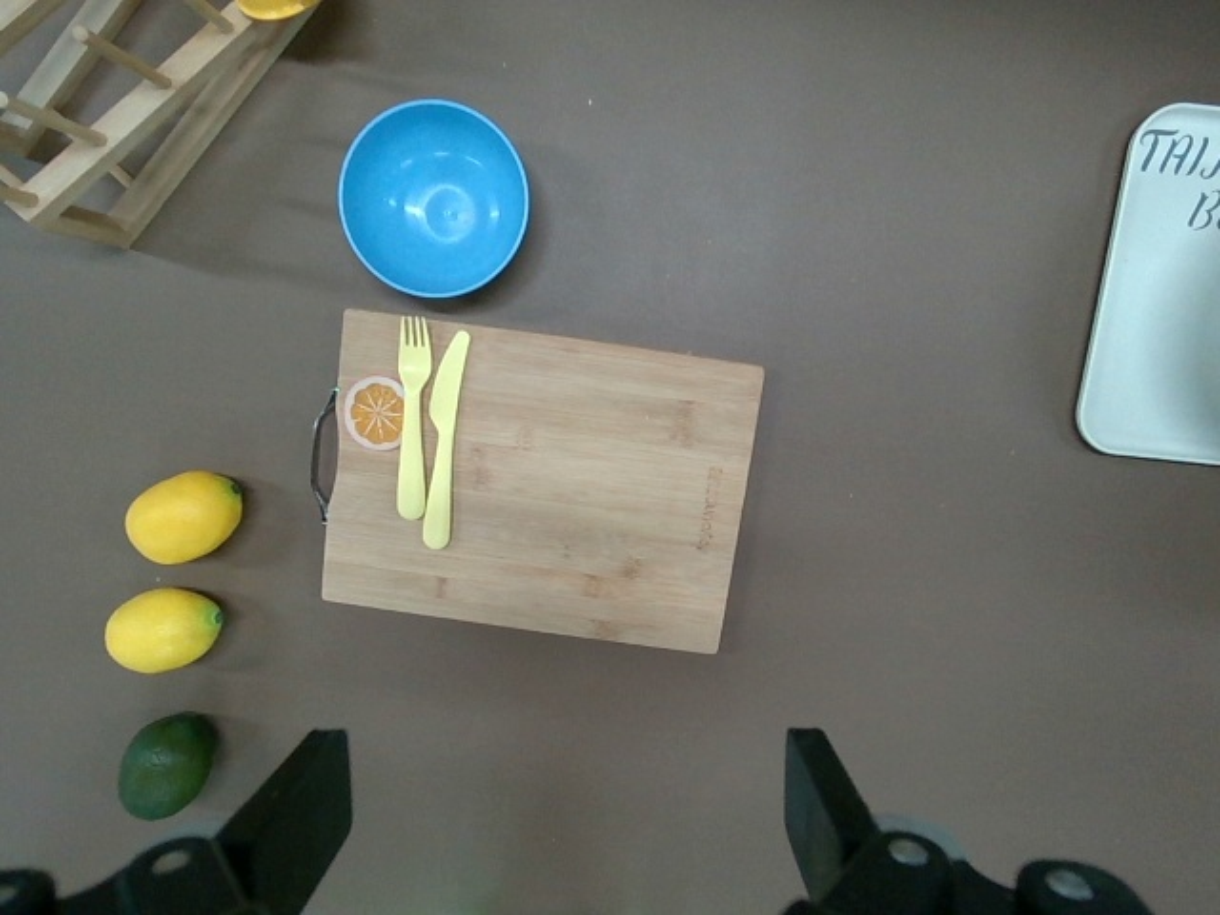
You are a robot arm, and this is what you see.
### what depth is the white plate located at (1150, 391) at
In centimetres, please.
58.1 cm

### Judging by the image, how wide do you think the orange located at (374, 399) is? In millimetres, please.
47 mm

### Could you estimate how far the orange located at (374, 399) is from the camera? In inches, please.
22.6 in

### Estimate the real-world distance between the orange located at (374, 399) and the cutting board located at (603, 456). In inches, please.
7.2 in

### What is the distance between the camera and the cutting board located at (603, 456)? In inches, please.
22.8 in

